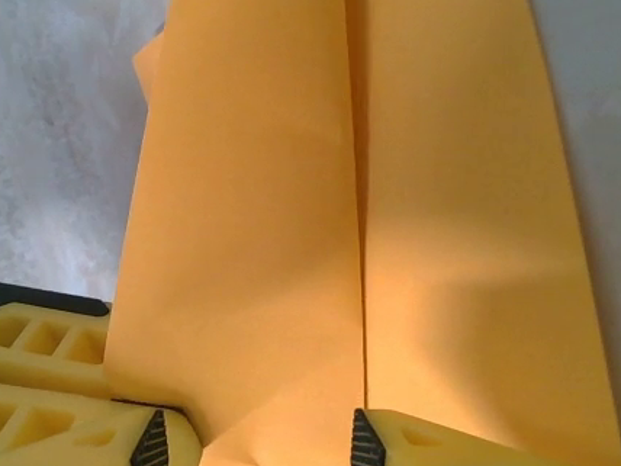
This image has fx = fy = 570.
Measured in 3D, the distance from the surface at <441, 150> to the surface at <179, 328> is 0.063m.
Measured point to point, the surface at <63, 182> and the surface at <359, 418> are 0.198m apart.
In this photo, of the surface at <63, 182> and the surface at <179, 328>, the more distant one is the surface at <63, 182>.
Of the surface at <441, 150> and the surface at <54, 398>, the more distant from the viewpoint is the surface at <54, 398>.
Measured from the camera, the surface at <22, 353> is 0.125m away.
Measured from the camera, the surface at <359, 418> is 0.092m away.
